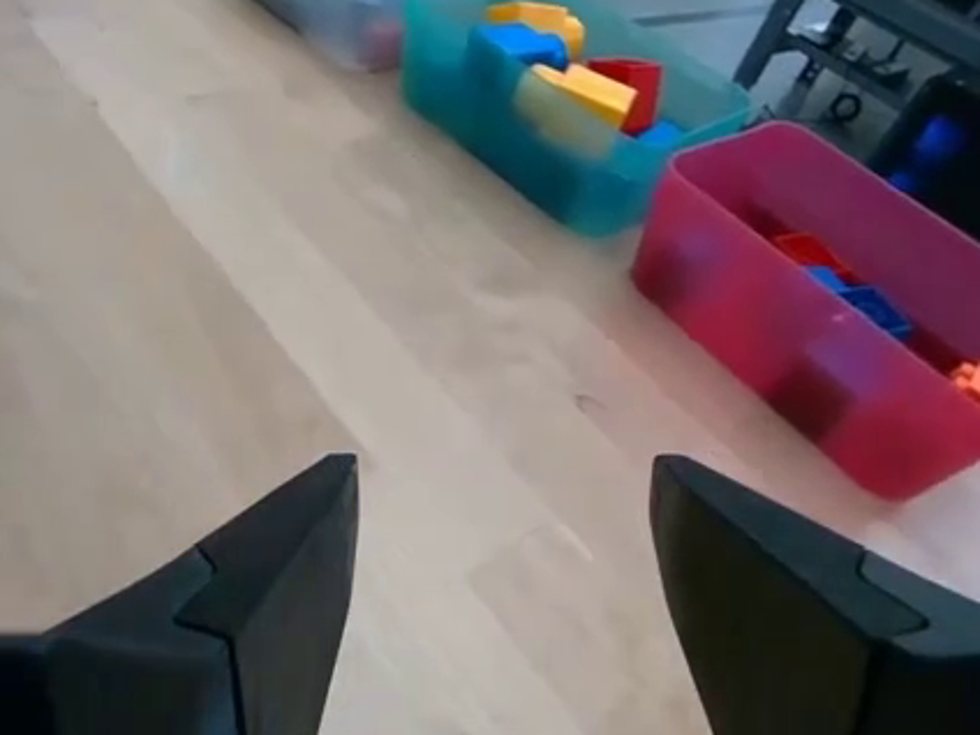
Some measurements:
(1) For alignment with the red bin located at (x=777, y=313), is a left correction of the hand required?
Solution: Nope.
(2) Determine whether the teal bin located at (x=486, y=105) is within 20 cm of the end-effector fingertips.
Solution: Nope.
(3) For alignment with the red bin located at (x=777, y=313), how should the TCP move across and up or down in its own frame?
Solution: 13.8 cm right, then 4.2 cm down.
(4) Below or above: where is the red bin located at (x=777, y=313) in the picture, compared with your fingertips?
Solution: Above.
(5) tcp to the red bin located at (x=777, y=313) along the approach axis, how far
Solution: 21.6 cm.
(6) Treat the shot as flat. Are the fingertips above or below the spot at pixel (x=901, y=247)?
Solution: Below.
